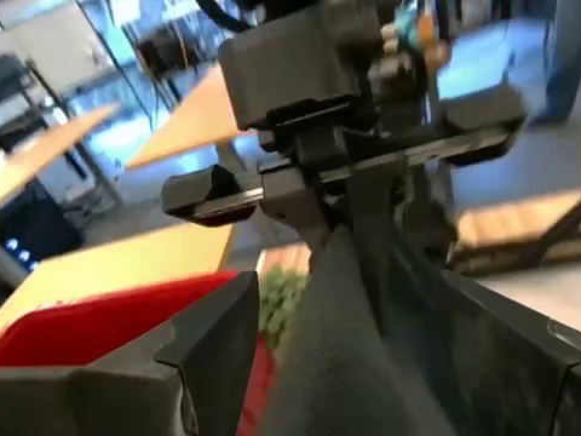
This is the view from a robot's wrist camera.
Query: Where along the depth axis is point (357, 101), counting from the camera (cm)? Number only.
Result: 18.1
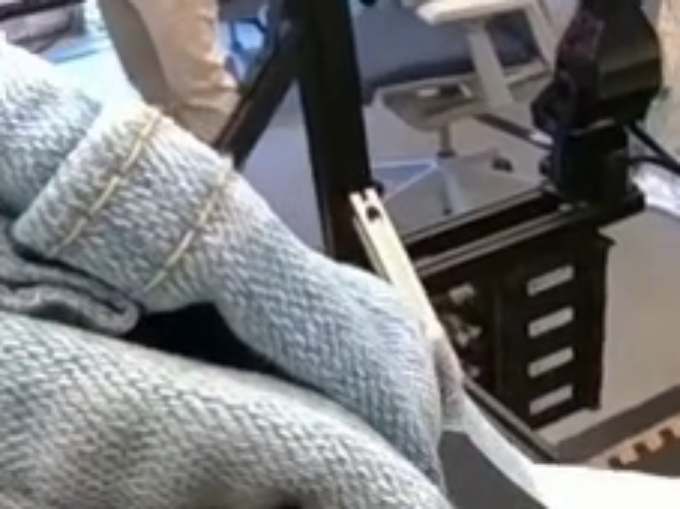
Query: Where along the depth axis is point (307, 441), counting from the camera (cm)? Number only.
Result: 8.0
